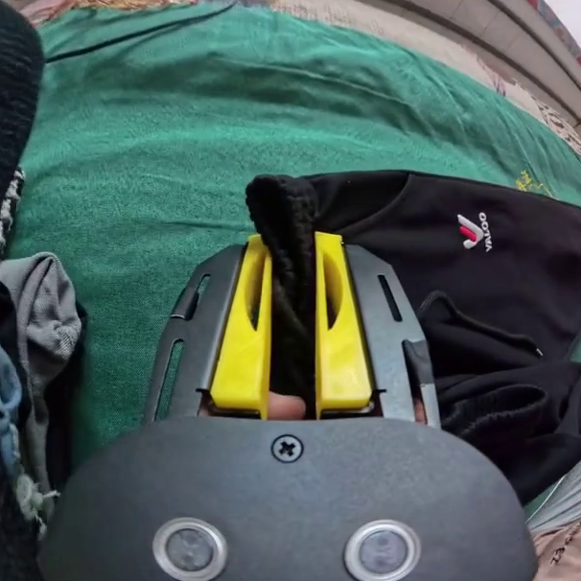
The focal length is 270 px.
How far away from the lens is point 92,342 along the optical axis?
0.653 feet

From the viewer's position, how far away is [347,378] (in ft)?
0.242

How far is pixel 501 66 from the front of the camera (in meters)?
1.051

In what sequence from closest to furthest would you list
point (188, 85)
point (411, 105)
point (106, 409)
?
point (106, 409)
point (188, 85)
point (411, 105)

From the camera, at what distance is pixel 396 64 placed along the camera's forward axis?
0.346 m

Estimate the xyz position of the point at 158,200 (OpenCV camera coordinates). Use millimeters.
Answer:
(-129, -83, 234)

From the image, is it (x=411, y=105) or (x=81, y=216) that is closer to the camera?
(x=81, y=216)

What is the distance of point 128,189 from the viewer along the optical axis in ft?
0.746

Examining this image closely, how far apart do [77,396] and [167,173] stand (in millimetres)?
231

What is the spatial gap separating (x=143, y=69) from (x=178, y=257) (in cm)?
26.8

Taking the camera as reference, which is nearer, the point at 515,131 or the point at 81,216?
the point at 81,216

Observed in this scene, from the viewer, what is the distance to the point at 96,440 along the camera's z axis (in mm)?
184

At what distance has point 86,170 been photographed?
0.216m

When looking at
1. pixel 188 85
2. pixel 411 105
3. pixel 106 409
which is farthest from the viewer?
pixel 411 105

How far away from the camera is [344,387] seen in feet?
0.235

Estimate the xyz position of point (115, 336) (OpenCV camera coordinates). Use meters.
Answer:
(-0.150, 0.045, 0.206)

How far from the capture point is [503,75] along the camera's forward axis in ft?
1.857

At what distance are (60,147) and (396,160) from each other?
1.398 ft

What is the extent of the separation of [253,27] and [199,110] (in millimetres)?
202

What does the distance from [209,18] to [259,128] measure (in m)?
0.248

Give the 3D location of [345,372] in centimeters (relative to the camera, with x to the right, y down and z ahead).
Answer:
(1.5, 2.4, 7.5)

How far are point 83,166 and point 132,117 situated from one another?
0.084m

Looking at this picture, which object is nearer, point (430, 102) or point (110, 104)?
point (110, 104)
